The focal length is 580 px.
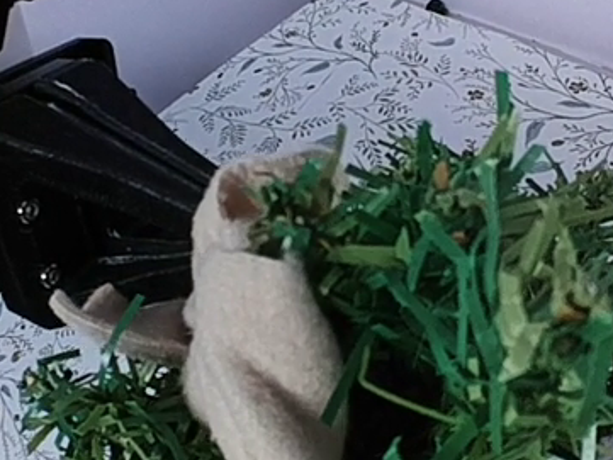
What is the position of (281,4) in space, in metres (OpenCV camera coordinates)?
(-0.034, -0.304, 0.741)

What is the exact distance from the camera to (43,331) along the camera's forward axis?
0.491 meters

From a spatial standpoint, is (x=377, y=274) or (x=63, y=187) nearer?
(x=377, y=274)

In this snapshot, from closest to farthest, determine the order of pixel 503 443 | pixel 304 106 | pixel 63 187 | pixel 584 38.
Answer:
pixel 503 443, pixel 63 187, pixel 584 38, pixel 304 106

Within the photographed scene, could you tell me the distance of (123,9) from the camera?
61.9 cm

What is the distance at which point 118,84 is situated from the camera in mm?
151

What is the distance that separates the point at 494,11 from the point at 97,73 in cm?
50.7

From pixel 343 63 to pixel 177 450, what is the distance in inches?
21.33

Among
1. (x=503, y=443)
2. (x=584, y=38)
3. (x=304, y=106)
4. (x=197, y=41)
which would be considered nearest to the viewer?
(x=503, y=443)

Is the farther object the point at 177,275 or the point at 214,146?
the point at 214,146

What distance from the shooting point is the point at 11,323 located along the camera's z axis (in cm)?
51.4

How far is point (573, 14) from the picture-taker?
0.469 m

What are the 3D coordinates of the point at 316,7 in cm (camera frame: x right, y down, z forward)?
(1.3, -27.2, 67.3)

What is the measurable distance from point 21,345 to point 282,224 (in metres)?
0.498

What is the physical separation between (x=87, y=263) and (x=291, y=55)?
0.515 metres

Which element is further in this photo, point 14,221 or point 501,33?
point 501,33

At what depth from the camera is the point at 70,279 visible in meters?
0.150

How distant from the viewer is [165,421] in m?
0.090

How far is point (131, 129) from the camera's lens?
0.449 feet

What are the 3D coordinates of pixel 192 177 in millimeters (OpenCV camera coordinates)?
(-26, -12, 132)

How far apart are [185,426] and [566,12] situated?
1.701ft

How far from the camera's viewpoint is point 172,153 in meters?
0.135

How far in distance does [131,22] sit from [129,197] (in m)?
0.584
